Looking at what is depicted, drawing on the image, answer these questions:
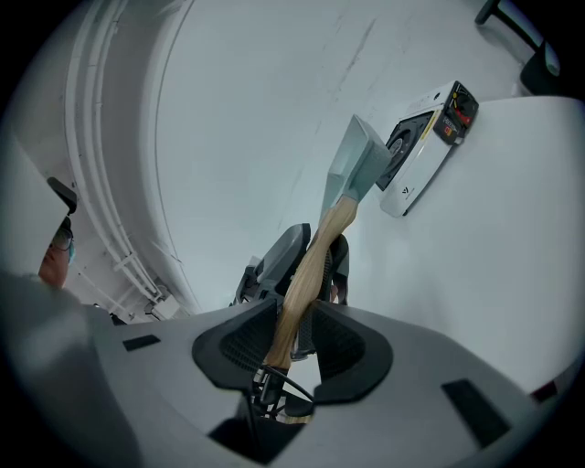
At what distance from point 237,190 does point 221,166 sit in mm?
155

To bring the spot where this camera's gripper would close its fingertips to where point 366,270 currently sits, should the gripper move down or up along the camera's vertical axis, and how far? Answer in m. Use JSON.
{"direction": "down", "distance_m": 0.060}

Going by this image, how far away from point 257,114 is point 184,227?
3.703 ft

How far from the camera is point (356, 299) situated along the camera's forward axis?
14.56 inches

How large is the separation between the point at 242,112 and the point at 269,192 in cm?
38.8

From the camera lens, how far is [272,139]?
506 millimetres

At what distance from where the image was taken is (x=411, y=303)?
0.607 feet

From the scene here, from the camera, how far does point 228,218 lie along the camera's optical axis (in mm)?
822

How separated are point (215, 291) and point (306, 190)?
1.789 meters

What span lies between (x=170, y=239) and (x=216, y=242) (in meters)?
0.764

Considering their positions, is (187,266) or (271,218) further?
(187,266)

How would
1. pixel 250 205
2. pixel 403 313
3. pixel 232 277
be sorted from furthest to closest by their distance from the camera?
pixel 232 277 > pixel 250 205 > pixel 403 313

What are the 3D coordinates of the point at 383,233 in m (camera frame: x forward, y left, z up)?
(0.387, -0.271, 0.001)

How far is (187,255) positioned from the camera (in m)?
1.335

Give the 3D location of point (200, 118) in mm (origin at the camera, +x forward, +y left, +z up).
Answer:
(522, 505, 615)

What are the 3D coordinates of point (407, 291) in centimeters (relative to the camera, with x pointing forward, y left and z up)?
(20.9, -21.0, -10.8)

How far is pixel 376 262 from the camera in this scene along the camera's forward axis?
362 millimetres

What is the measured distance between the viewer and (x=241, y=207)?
0.745 metres

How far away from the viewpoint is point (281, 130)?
0.478 metres

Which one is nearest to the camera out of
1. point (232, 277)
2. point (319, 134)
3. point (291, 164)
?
point (319, 134)

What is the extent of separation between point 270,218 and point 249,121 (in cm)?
47.4

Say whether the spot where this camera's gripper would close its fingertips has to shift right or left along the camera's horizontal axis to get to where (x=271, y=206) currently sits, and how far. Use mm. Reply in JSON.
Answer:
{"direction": "left", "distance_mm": 112}

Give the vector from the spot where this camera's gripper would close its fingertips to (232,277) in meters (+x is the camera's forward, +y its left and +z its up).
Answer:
(1.109, 0.591, -0.360)

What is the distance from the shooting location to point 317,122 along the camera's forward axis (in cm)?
42.7

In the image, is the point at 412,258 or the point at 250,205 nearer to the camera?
the point at 412,258

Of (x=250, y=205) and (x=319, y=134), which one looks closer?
(x=319, y=134)

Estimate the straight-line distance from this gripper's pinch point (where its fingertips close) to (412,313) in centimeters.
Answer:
22.7
